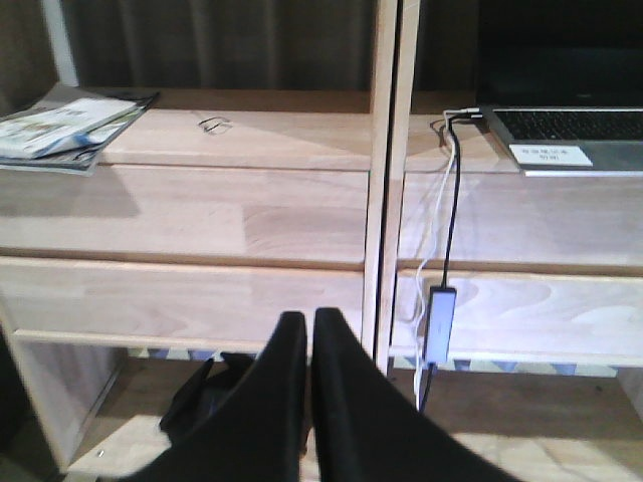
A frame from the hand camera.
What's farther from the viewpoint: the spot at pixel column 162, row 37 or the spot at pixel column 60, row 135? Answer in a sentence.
The spot at pixel column 162, row 37 is further.

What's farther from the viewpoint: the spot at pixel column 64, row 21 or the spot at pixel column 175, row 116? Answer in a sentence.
The spot at pixel column 64, row 21 is further.

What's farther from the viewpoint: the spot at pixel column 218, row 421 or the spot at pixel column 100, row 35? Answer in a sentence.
The spot at pixel column 100, row 35 is further.

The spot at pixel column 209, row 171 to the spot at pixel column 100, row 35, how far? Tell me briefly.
Roughly 50.8 cm.

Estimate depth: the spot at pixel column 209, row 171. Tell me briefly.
63.9 cm or so.

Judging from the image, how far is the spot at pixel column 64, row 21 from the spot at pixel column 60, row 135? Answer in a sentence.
I get 38.4 cm.

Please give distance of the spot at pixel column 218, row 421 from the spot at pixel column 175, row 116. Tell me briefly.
Close to 73.2 cm.

